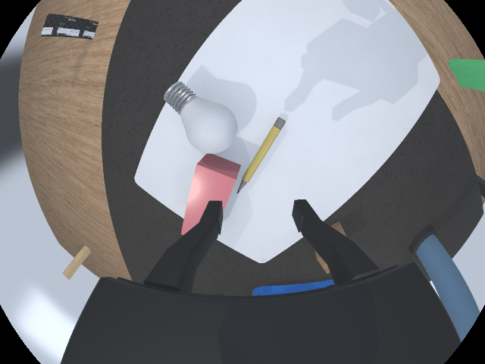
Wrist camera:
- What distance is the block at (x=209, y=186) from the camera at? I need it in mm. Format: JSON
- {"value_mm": 170}
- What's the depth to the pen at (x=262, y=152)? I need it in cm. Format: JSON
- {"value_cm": 17.7}
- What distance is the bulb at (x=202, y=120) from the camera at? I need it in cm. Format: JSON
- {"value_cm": 13.1}
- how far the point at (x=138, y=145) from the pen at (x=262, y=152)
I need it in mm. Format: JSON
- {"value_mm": 169}
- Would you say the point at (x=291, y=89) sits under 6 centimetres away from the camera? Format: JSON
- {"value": false}
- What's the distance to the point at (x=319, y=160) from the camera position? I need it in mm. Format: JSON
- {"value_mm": 183}
